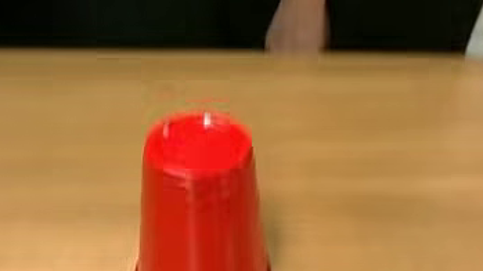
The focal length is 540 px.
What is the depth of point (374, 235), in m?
0.410
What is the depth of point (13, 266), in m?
0.380
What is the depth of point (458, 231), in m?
0.414
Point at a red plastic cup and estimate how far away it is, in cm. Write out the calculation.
Pixel: (204, 267)
Edges: (141, 230), (258, 214)
Apparent size = sqrt((258 - 141)^2 + (230 - 214)^2) = 118 px
Actual size ≈ 7.0 cm
Distance from the camera = focal length * actual size / apparent size = 540 * 7.0 / 118 = 32.0 cm
